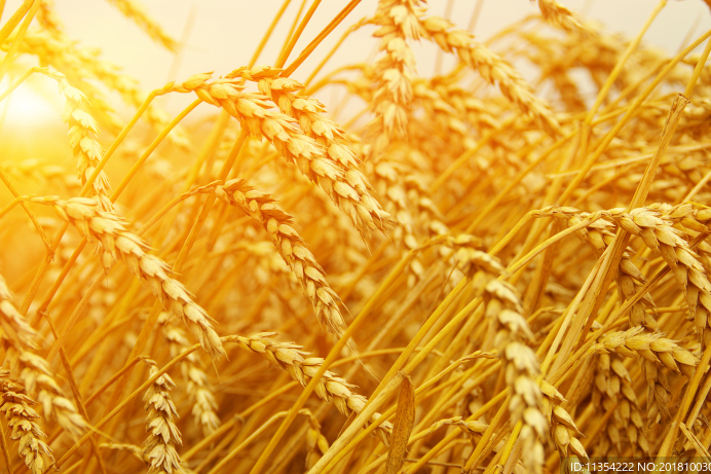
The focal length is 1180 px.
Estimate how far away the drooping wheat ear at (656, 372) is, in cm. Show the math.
Opposite edges: (640, 326), (641, 454)
Real size ≈ 5.5 cm
Apparent size = √((641 − 640)² + (454 − 326)²) = 128 px
Depth = focal length × real size / apparent size = 1180 × 5.5 / 128 = 50.7 cm
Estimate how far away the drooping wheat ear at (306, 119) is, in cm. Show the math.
Opposite edges: (237, 69), (358, 165)
Real size ≈ 6.2 cm
Apparent size = √((358 − 237)² + (165 − 69)²) = 154 px
Depth = focal length × real size / apparent size = 1180 × 6.2 / 154 = 47.5 cm
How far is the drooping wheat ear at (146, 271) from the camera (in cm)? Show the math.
Opposite edges: (45, 197), (223, 355)
Real size ≈ 8.9 cm
Apparent size = √((223 − 45)² + (355 − 197)²) = 238 px
Depth = focal length × real size / apparent size = 1180 × 8.9 / 238 = 44.1 cm
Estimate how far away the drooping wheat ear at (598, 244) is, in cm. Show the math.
Opposite edges: (552, 207), (654, 329)
Real size ≈ 6.6 cm
Apparent size = √((654 − 552)² + (329 − 207)²) = 159 px
Depth = focal length × real size / apparent size = 1180 × 6.6 / 159 = 49.0 cm
